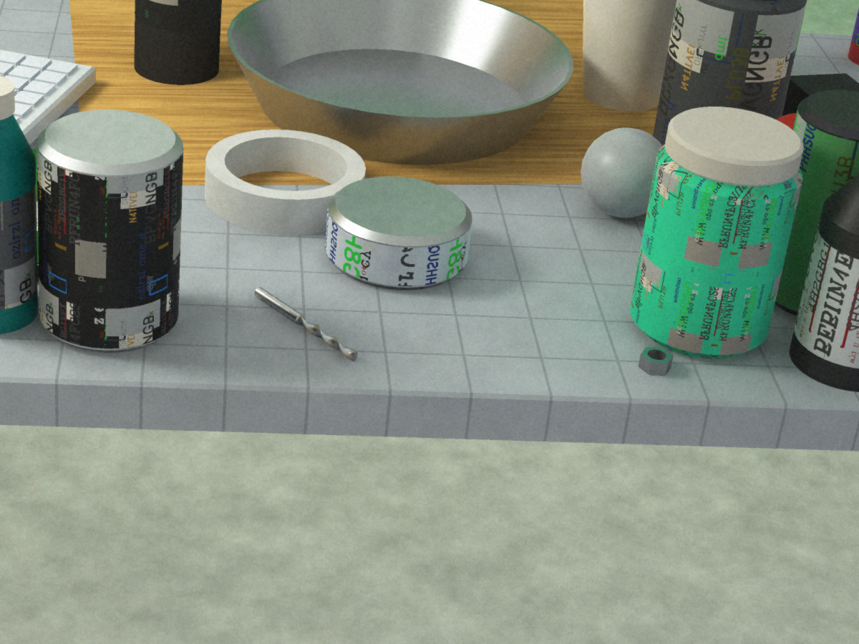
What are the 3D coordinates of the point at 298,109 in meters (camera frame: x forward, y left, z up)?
(1.157, 0.085, 0.138)

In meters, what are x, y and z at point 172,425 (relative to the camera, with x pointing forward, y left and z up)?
(0.932, 0.135, -0.054)

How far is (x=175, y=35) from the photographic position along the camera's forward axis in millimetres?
1229

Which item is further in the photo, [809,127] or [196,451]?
[196,451]

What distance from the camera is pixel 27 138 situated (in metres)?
1.133

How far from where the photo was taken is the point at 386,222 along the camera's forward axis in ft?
3.355

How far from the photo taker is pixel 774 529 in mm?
2373

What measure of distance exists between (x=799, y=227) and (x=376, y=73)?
38.9 centimetres

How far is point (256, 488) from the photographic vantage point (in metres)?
2.339

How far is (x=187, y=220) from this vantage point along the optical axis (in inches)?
42.39

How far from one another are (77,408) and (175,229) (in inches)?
4.16

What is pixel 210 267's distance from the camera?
40.50 inches

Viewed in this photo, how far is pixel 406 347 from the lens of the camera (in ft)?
3.195

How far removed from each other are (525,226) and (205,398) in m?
0.276

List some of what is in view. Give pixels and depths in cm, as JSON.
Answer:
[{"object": "nut", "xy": [656, 360], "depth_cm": 97.1}, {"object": "can", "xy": [398, 232], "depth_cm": 101.3}]

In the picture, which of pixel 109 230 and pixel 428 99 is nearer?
pixel 109 230

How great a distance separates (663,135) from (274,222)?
0.970ft

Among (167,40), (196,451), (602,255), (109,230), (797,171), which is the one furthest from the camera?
(196,451)
